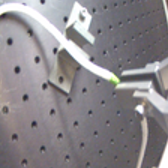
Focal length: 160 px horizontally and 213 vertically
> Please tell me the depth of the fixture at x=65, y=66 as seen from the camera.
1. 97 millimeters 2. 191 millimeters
2.
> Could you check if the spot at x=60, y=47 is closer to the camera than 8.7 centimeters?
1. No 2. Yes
1.
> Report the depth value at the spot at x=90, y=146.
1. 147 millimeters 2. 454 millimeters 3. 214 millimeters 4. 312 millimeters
3.
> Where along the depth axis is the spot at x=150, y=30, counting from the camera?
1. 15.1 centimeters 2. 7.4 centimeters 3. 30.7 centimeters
3.
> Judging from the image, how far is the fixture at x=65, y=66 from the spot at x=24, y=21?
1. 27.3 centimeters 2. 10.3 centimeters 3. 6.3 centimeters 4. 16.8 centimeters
3.
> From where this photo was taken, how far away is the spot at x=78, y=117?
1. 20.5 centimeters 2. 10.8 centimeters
1.
